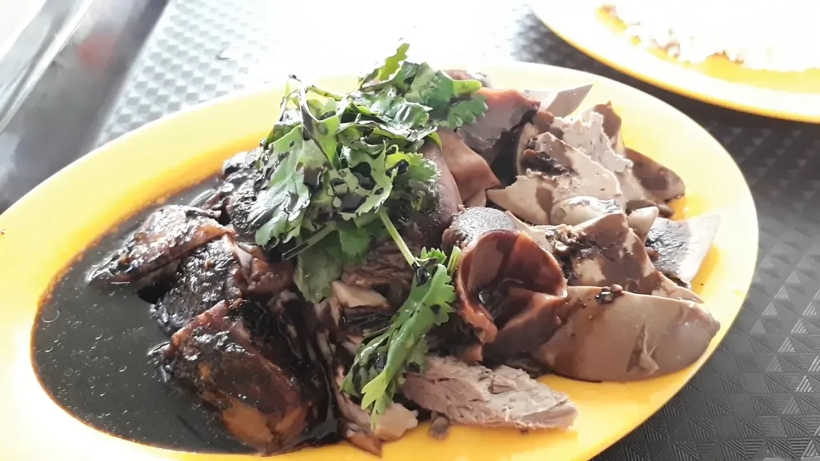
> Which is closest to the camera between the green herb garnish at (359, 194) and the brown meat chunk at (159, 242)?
the green herb garnish
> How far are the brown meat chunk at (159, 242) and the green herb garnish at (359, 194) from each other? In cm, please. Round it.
8 cm
